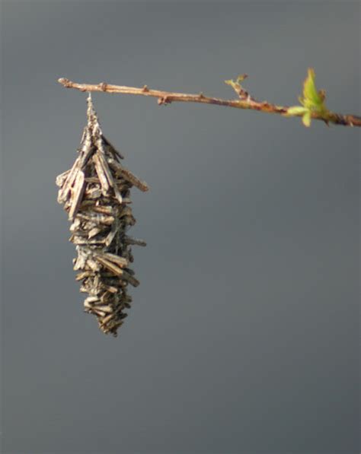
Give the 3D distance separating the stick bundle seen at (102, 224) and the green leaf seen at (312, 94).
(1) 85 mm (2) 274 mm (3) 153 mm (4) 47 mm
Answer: 4
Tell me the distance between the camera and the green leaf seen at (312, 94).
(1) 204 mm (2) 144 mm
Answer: 1
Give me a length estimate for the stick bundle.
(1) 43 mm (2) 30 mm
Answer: 1
